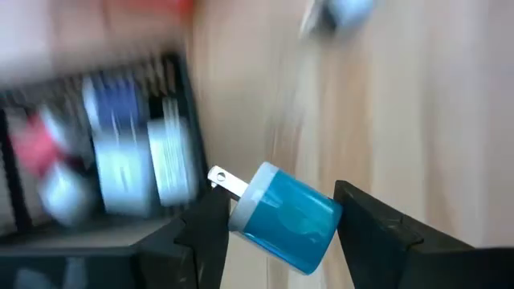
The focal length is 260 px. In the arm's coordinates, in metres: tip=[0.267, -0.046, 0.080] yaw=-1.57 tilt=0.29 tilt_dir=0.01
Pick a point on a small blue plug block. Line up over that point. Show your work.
Small blue plug block: at (283, 218)
Going straight down, the gripper lands at: (283, 192)
Gap right in the image: about -0.002 m
Gap up in the image: about -0.003 m
Image right, in the arm's axes = (cos(yaw), sin(yaw)) = (cos(-1.57), sin(-1.57)) = (0.001, -1.000)
Image up, in the arm's axes = (-sin(yaw), cos(yaw)) = (1.000, 0.001)
Move = gap right * image right + gap up * image up = -0.002 * (0.001, -1.000) + (-0.003) * (1.000, 0.001) = (-0.003, 0.002) m
Goal = tip + move = (0.267, -0.046) + (-0.003, 0.002) = (0.264, -0.044) m
Length of the move = sqrt((-0.003)^2 + 0.002^2) = 0.004 m
Lined up before moving (within 0.02 m)? 0.004 < 0.02, so yes
